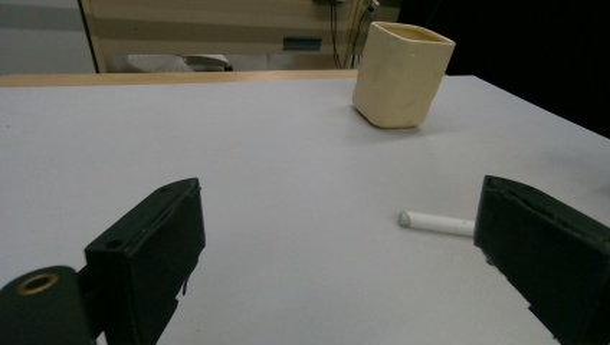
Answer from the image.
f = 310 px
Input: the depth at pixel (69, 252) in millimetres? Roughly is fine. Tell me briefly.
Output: Somewhere near 187 mm.
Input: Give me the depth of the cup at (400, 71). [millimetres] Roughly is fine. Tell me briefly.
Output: Maybe 336 mm.
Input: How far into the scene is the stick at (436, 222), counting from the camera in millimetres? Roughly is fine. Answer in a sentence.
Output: The stick at (436, 222) sits about 252 mm away.
